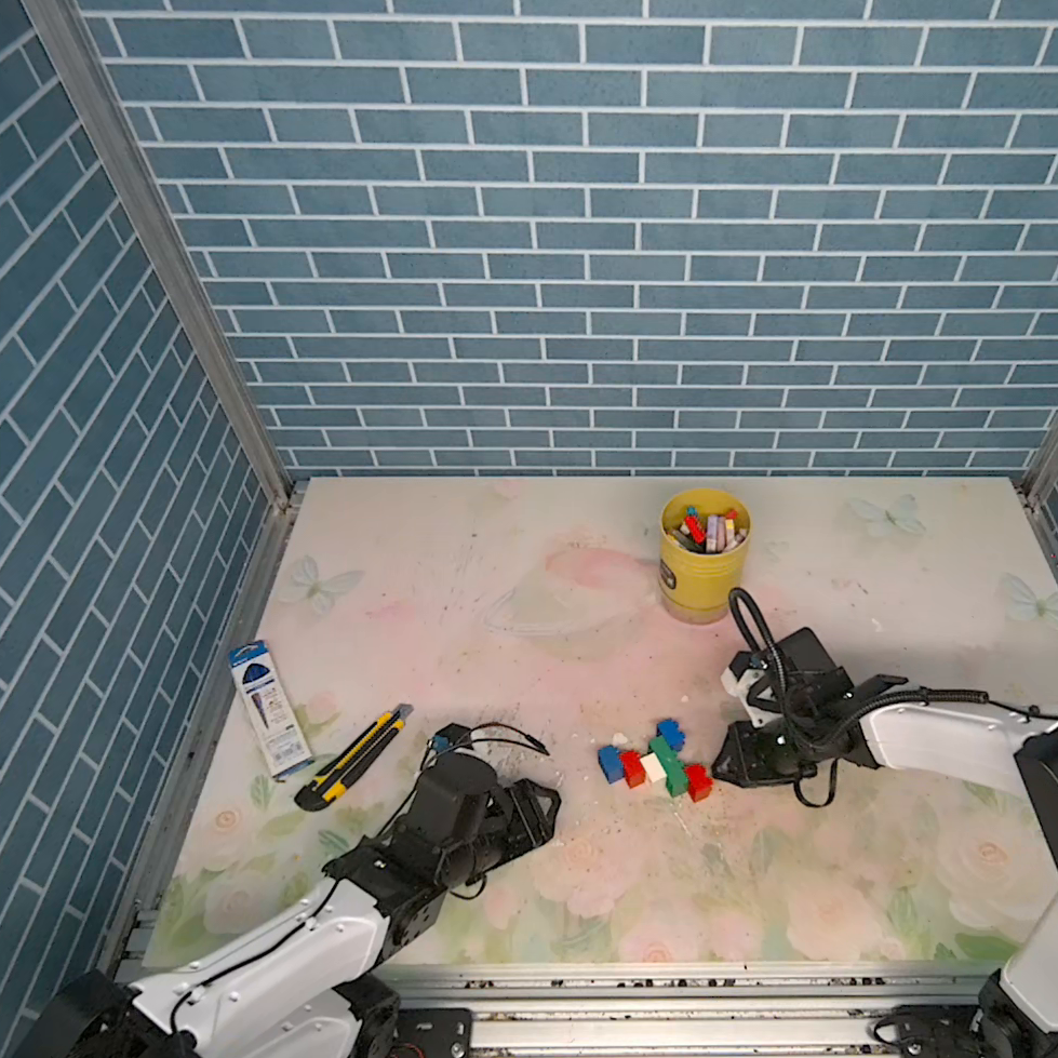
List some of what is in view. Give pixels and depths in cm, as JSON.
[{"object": "green lego plate", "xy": [672, 764], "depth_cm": 90.9}, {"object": "white blue pen box", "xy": [276, 724], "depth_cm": 95.9}, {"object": "yellow black utility knife", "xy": [330, 784], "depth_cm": 90.5}]
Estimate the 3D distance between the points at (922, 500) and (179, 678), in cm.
108.0
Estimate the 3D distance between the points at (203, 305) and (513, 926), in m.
0.841
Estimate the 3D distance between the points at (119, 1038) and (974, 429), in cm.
119.4
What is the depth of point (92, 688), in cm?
83.6
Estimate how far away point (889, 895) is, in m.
0.854
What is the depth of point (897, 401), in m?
1.151
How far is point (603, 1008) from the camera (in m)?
0.782
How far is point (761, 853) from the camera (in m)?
0.878
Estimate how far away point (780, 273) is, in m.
0.994
